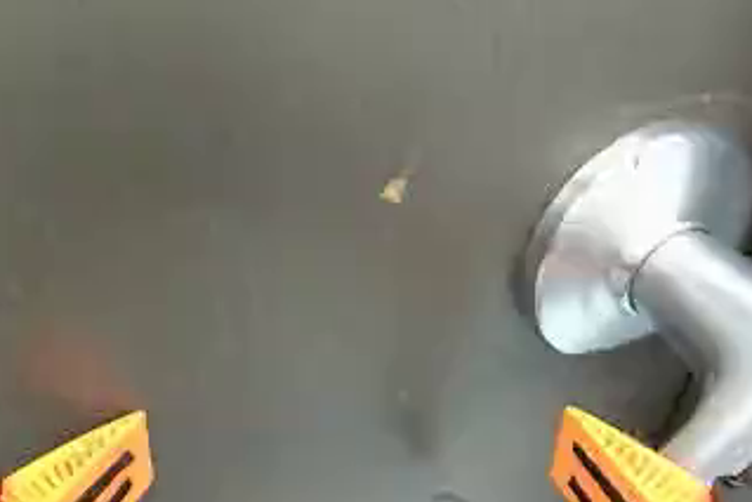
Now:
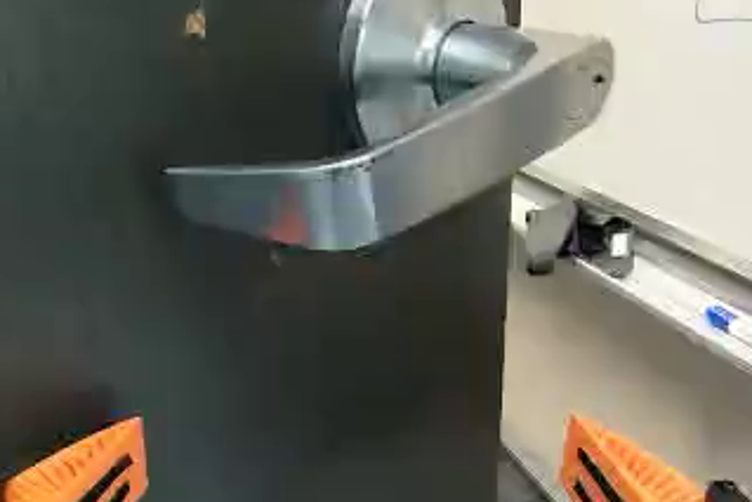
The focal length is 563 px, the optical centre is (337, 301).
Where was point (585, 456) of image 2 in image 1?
on the gripper
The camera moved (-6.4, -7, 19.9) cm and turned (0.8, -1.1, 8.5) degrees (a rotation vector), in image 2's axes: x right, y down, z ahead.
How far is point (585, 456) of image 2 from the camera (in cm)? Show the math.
Match in image 1: it moves with the camera, so can't triangulate
Depth by eye ≈ 16.9 cm
